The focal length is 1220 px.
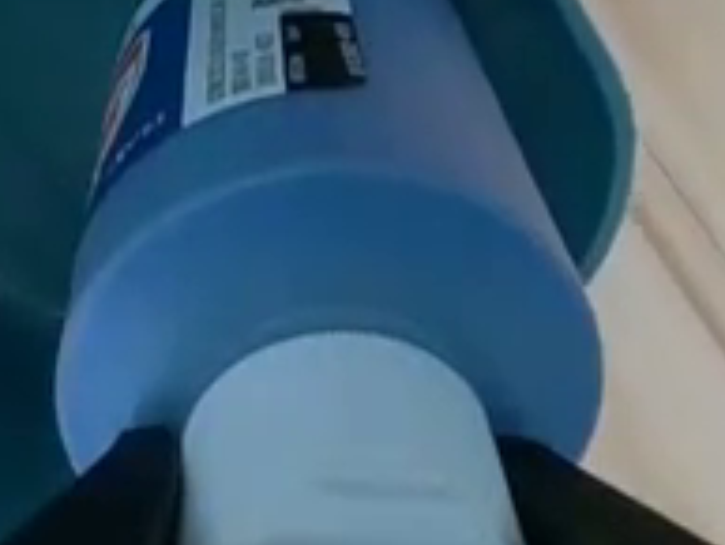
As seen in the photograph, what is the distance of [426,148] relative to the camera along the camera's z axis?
0.106m

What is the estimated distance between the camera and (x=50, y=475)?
0.750 ft

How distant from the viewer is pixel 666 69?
0.258 m

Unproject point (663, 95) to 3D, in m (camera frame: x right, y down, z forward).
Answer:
(0.061, -0.037, 0.260)

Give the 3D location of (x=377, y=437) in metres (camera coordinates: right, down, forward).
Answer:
(0.001, 0.012, 0.089)

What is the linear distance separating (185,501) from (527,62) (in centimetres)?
11.7

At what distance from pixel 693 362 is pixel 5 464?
6.06 inches

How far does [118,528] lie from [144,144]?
1.78 inches

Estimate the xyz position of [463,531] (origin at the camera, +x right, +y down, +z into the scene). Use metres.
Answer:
(0.007, 0.018, 0.085)

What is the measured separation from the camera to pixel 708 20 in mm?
254

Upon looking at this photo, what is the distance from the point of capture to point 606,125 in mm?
178

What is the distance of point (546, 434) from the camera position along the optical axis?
0.106 m

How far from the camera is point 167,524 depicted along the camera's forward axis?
0.285ft

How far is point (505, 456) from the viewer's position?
10.2cm

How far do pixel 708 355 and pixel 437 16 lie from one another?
0.160 metres

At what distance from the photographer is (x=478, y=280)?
10.2 centimetres
